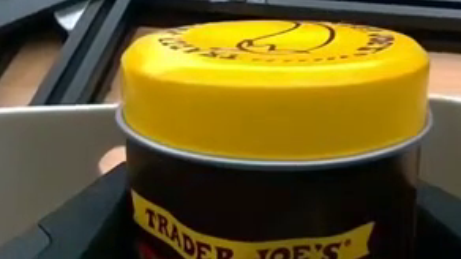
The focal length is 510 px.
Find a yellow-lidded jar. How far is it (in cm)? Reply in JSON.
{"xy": [272, 179], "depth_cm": 6.8}
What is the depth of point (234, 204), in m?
0.070
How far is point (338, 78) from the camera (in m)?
0.065
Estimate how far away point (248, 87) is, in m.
0.066
